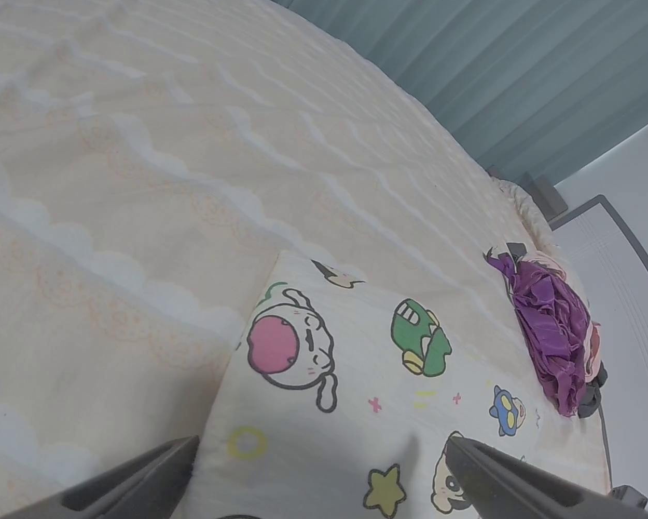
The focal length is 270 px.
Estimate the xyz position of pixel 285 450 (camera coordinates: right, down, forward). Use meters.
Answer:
(-0.012, 0.057, 0.068)

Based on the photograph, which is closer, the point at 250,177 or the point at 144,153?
the point at 144,153

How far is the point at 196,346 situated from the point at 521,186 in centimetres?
195.3

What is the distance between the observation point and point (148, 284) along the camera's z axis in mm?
103

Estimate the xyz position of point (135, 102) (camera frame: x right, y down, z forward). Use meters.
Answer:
(-0.131, -0.118, 0.158)

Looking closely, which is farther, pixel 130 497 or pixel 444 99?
pixel 444 99

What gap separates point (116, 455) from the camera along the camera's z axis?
2.39 inches

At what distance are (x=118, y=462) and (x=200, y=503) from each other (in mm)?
38

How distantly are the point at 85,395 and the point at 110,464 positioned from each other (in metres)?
0.03

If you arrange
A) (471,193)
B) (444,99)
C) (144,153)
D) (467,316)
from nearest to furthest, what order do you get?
1. (144,153)
2. (467,316)
3. (471,193)
4. (444,99)

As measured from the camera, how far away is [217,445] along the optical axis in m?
0.06

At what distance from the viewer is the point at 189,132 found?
17.0 cm

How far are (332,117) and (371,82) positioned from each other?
443 mm

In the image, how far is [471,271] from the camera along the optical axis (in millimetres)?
324

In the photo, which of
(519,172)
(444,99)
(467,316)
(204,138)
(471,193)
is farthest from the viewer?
(519,172)

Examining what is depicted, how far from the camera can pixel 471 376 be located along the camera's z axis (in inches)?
5.96

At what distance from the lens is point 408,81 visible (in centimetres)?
117.7

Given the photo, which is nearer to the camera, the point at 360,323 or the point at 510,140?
the point at 360,323

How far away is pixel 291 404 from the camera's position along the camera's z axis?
79mm

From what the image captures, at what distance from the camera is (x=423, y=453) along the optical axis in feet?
0.31

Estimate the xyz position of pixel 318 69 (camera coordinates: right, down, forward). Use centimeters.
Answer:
(-0.9, -34.0, 44.2)

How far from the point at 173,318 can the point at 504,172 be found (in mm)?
1913

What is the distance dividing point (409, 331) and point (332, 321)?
46 mm
